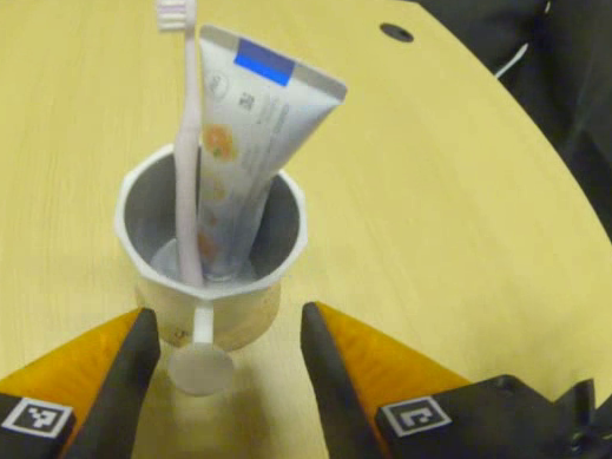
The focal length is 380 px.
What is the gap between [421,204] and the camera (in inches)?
13.72

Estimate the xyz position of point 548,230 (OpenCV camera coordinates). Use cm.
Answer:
(29.2, 1.7, 38.5)

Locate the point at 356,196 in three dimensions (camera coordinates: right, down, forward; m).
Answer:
(0.045, -0.032, 0.331)

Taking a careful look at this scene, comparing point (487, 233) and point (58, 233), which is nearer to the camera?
point (58, 233)

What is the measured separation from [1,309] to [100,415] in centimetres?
20.1

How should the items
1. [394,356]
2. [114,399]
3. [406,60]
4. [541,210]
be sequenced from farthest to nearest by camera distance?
[406,60] > [541,210] > [394,356] > [114,399]

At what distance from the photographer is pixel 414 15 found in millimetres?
596

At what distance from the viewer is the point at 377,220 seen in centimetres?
32.5

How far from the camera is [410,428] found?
0.073 meters

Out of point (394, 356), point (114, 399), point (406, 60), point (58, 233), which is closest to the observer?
point (114, 399)

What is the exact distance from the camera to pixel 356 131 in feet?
1.231

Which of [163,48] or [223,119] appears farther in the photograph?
[163,48]

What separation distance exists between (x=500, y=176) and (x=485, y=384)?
1.255ft

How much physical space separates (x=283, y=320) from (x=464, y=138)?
0.326 m

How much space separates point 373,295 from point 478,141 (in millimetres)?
280

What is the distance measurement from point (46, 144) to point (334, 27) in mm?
438

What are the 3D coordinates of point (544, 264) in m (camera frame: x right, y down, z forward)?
(0.264, 0.057, 0.356)

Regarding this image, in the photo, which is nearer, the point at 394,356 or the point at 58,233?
the point at 394,356

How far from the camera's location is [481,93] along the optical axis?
1.637 feet

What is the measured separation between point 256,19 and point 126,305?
452 millimetres

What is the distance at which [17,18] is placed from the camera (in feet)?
1.099

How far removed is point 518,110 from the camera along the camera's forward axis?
0.510 meters

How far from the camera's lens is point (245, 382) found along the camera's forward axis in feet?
0.756
